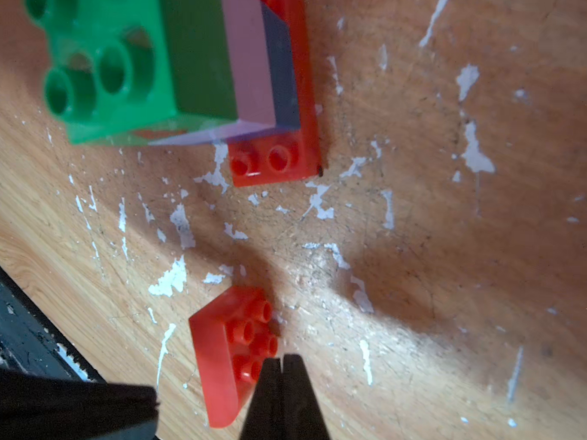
closer one (the green brick at pixel (111, 46), point (205, 210))	The green brick at pixel (111, 46).
depth of the small loose red lego brick at pixel (223, 358)	118 millimeters.
straight-line distance the small loose red lego brick at pixel (223, 358) to the long red brick at pixel (281, 162)	77 millimeters.
measured depth of the long red brick at pixel (281, 162)	103 millimeters.
point (162, 386) camera depth	189 millimeters.
